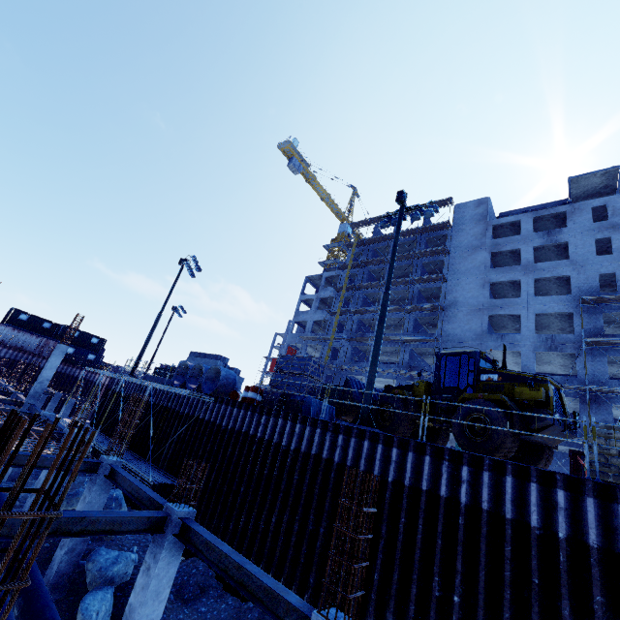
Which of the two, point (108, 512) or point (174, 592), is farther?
point (174, 592)

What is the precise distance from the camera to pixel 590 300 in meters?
27.5

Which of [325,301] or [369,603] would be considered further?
[325,301]

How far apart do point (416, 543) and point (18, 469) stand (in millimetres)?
20178

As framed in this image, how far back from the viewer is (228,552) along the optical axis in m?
6.61

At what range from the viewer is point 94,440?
18.4 metres

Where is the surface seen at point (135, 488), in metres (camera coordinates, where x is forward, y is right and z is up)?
(9.67, -5.46, -5.58)

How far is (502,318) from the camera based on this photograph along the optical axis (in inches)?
1337

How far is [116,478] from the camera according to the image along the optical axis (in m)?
10.6

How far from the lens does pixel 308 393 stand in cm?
1427

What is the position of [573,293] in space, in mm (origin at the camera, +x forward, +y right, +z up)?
(29297, 24948, 1602)

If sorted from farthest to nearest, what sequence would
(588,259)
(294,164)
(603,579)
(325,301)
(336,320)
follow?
(294,164)
(325,301)
(336,320)
(588,259)
(603,579)

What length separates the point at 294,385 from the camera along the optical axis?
14422 millimetres

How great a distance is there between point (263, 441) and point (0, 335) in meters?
45.2

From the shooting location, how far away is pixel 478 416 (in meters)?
10.6

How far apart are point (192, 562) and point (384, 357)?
120 feet

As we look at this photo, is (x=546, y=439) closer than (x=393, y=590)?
No

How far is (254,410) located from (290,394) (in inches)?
69.0

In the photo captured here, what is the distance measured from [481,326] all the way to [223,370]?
91.0ft

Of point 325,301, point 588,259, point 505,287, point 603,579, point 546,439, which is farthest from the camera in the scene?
point 325,301

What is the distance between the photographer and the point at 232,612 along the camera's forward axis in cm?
986

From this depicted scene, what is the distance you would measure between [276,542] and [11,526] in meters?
7.76

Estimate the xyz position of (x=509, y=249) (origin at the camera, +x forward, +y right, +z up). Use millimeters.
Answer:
(34875, 22396, 6812)
